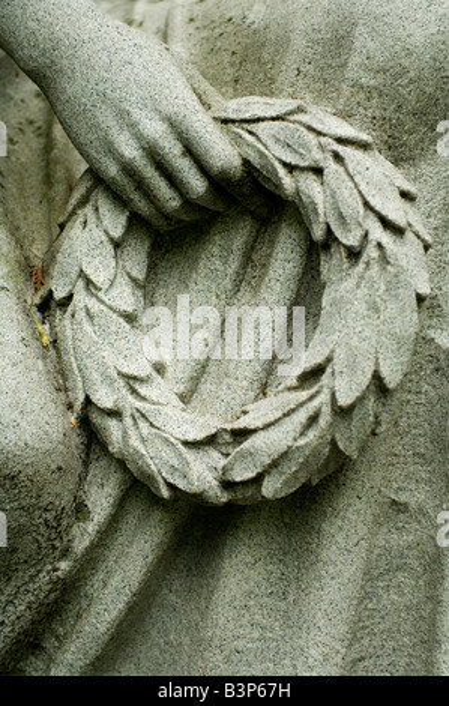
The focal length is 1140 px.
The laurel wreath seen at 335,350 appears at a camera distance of 0.77 meters.
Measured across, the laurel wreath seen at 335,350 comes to 0.28 meters.
